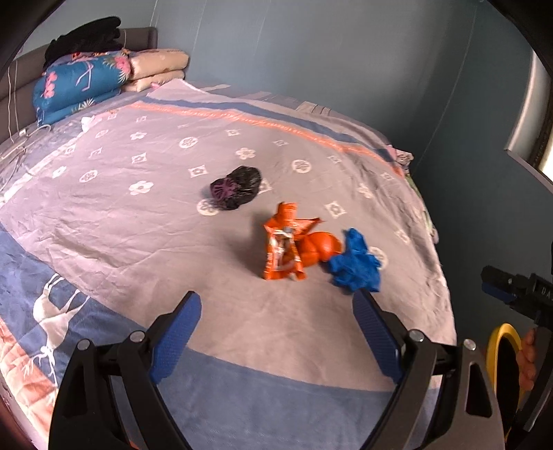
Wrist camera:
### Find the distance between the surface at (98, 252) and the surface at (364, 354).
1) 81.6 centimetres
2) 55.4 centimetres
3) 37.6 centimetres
3)

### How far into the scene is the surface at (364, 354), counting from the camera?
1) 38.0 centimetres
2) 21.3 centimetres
2)

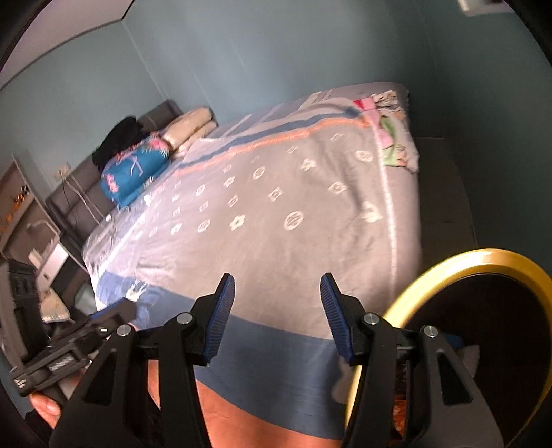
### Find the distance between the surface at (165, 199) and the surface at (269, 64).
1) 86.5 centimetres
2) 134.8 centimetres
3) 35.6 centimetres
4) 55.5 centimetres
2)

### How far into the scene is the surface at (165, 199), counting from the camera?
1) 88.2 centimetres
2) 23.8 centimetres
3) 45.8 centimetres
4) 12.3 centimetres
1)

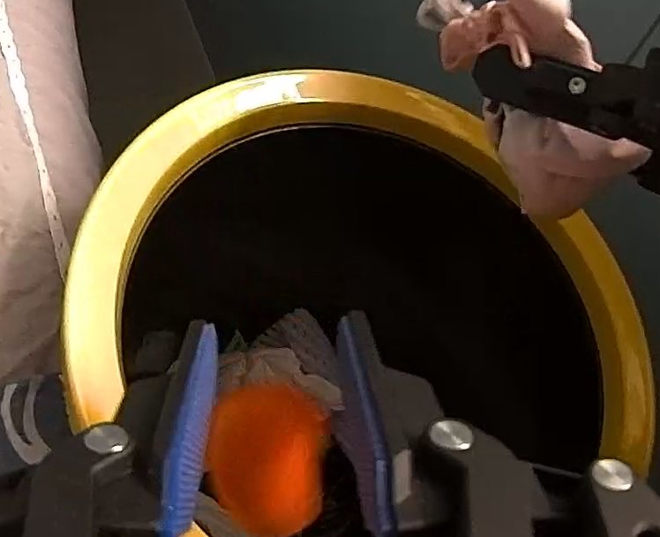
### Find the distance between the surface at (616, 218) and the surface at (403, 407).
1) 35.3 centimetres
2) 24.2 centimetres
1)

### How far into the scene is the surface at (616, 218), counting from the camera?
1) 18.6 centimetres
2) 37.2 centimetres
2)

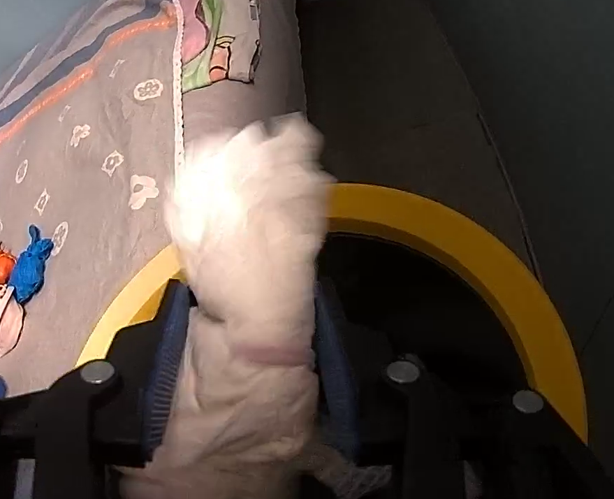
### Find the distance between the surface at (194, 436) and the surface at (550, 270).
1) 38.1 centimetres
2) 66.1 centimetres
2)

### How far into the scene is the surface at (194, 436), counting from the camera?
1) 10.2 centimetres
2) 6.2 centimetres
1)

